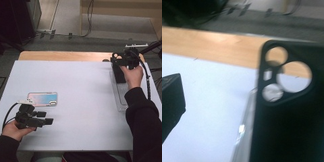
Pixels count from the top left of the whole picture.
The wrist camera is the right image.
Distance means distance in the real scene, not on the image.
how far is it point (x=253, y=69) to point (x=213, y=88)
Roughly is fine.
Around 8 cm.

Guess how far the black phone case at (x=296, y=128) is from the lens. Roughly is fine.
Its depth is about 14 cm.

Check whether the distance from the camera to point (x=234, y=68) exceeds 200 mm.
yes

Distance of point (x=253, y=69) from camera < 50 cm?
yes

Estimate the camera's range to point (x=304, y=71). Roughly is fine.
It's about 26 cm away.

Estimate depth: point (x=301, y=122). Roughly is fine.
Maybe 14 cm.

